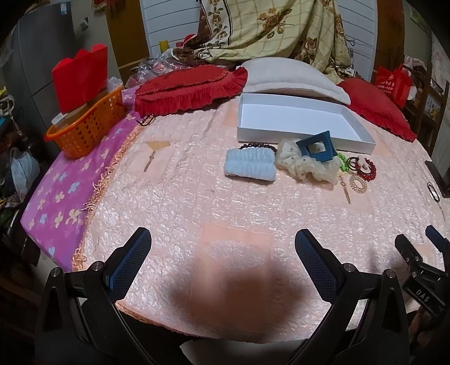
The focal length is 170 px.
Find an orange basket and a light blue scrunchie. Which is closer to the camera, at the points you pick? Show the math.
Orange basket: pixel (87, 128), depth: about 36.7 cm
Light blue scrunchie: pixel (250, 167), depth: about 26.2 cm
Depths: 26.2 < 36.7
Answer: light blue scrunchie
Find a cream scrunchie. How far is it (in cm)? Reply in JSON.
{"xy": [306, 166], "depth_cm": 24.6}
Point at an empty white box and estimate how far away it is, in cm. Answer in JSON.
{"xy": [301, 119], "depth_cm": 39.8}
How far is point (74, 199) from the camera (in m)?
0.293
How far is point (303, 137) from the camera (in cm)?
30.7
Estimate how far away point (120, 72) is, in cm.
106.5
